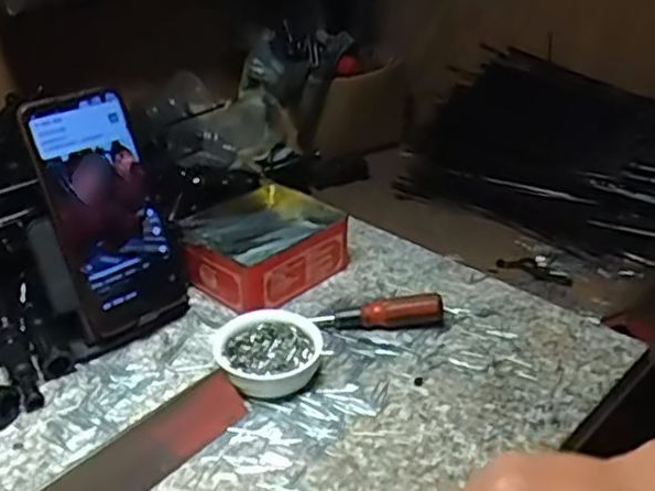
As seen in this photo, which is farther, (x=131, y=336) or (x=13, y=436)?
(x=131, y=336)

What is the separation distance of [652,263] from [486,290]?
0.176m

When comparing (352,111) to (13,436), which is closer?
(13,436)

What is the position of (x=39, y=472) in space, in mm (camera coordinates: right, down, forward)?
(-172, 136, 431)

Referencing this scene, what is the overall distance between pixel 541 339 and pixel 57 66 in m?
0.522

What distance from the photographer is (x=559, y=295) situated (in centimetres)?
64.4

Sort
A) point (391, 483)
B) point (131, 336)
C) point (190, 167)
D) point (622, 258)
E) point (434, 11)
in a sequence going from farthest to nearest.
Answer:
point (434, 11)
point (190, 167)
point (622, 258)
point (131, 336)
point (391, 483)

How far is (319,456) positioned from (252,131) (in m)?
0.525

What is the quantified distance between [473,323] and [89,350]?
0.950 feet

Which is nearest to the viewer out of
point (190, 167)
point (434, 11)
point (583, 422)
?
point (583, 422)

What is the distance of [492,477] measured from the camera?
0.254 meters

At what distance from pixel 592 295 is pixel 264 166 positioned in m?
0.383

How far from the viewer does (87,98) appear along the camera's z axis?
0.512 m

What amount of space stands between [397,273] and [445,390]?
6.02 inches

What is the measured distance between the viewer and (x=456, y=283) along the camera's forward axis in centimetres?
60.8

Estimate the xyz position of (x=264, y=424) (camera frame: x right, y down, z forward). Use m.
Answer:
(-0.040, 0.115, 0.465)

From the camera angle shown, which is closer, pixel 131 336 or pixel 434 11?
pixel 131 336

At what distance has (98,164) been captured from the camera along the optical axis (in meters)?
0.515

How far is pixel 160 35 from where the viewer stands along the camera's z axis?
29.98 inches

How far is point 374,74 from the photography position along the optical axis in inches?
36.33

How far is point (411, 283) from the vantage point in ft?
2.014

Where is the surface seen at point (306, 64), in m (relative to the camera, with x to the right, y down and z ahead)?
(-0.024, -0.209, 0.833)

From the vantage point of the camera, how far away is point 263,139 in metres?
0.890
